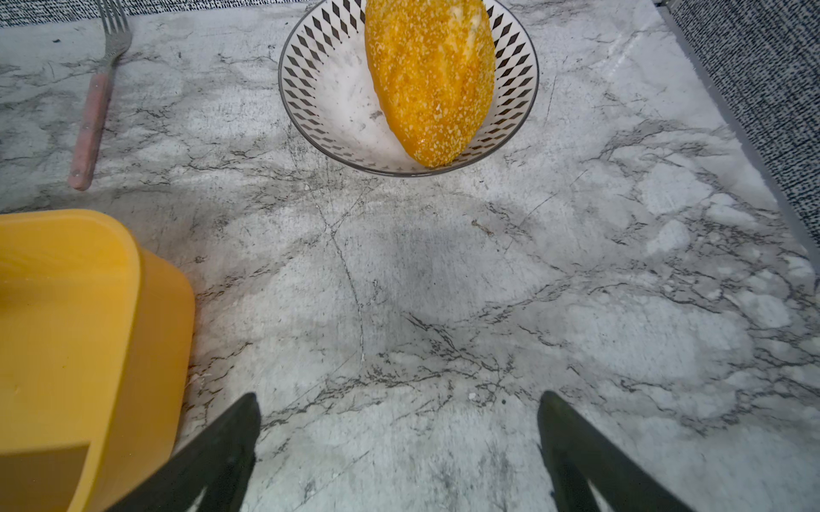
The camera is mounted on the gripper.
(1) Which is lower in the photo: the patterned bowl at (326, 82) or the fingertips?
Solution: The fingertips
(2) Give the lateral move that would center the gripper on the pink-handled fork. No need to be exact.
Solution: Left: 28 cm
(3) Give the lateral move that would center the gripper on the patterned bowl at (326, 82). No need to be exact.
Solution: Left: 7 cm
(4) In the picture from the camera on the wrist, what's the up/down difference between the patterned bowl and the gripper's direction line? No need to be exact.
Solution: Up: 10 cm
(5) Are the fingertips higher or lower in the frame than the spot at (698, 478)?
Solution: Higher
